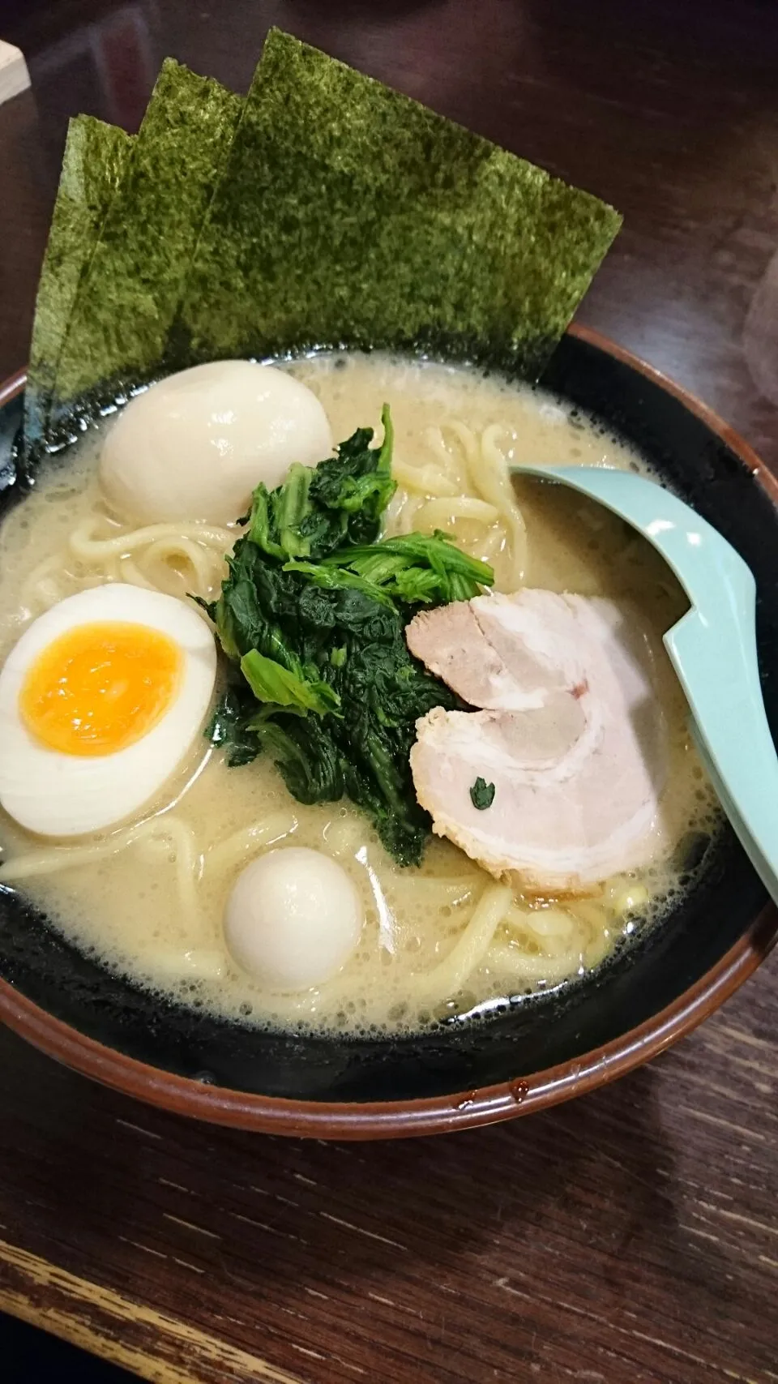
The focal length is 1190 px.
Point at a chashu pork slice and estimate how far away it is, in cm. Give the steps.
Pixel: (545, 736)
Edges: (502, 595), (586, 892)
Span in the image = √((586 - 502)² + (892 - 595)²) = 309 px
Physical span ≈ 6.7 cm
Depth = focal length × physical span / span in the image = 1190 × 6.7 / 309 = 25.8 cm
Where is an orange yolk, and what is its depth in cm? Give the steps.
Pixel: (100, 687)
Edges: (23, 721), (180, 651)
Span in the image = √((180 - 23)² + (721 - 651)²) = 172 px
Physical span ≈ 3.6 cm
Depth = focal length × physical span / span in the image = 1190 × 3.6 / 172 = 24.9 cm
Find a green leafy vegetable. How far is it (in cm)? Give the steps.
Pixel: (335, 637)
Edges: (331, 458), (402, 861)
Span in the image = √((402 - 331)² + (861 - 458)²) = 409 px
Physical span ≈ 8.7 cm
Depth = focal length × physical span / span in the image = 1190 × 8.7 / 409 = 25.3 cm
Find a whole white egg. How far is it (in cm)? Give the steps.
Pixel: (211, 440)
Edges: (100, 479), (318, 401)
Span in the image = √((318 - 100)² + (479 - 401)²) = 232 px
Physical span ≈ 5.4 cm
Depth = focal length × physical span / span in the image = 1190 × 5.4 / 232 = 27.7 cm
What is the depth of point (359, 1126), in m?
0.204
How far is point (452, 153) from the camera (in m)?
0.289
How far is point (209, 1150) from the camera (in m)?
0.231
